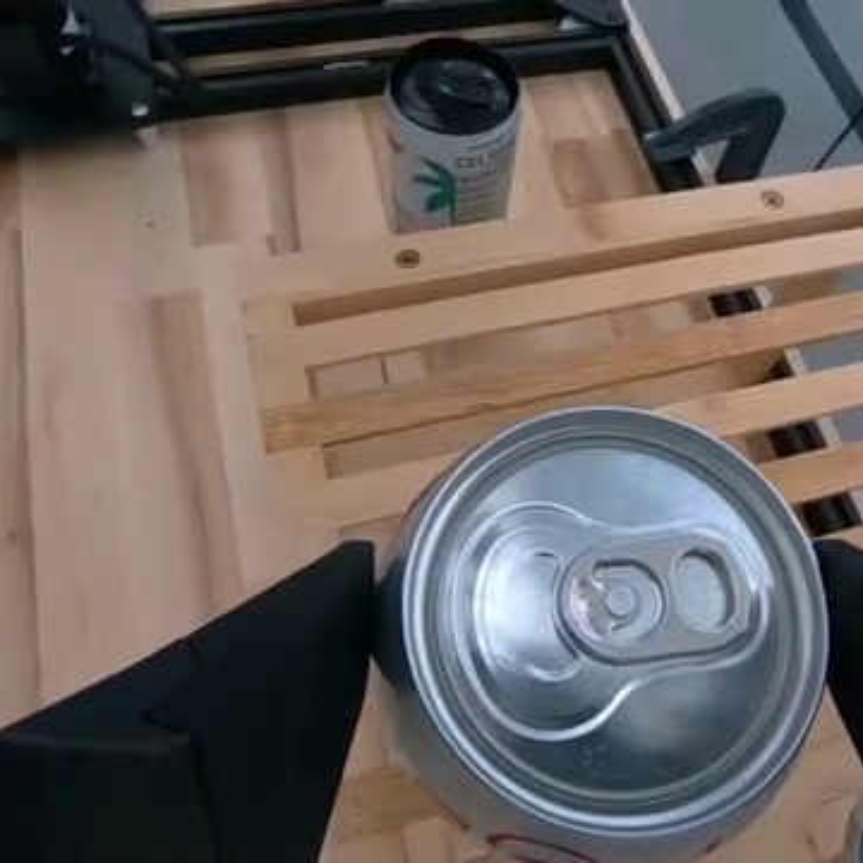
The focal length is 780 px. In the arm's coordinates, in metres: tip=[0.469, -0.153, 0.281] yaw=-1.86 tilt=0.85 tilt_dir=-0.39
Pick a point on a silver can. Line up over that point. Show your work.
Silver can: pixel (602, 614)
Where the gripper would land: (604, 568)
Error right in the image ≈ -0.002 m
Error up in the image ≈ -0.010 m
Image right, in the arm's axes = (cos(yaw), sin(yaw)) = (cos(-1.86), sin(-1.86)) = (-0.285, -0.958)
Image up, in the arm's axes = (-sin(yaw), cos(yaw)) = (0.958, -0.285)
Move = error right × image right + error up × image up = -0.002 × (-0.285, -0.958) + (-0.010) × (0.958, -0.285) = (-0.009, 0.005) m
Target = tip + move = (0.469, -0.153) + (-0.009, 0.005) = (0.460, -0.148) m
Length of the move = √((-0.009)² + 0.005²) = 0.010 m
Lined up before moving (within 0.02 m)? 0.010 < 0.02, so yes
